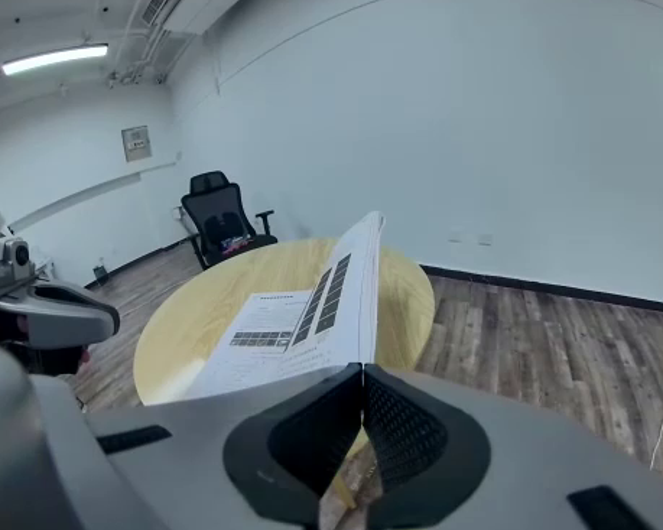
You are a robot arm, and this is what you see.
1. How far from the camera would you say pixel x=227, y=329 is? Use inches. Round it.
13
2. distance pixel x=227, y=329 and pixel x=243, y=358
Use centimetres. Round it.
8
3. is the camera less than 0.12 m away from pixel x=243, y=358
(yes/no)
no
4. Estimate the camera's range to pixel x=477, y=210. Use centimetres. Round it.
126
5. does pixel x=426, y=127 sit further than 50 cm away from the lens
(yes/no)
yes
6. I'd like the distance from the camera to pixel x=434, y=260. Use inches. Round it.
64
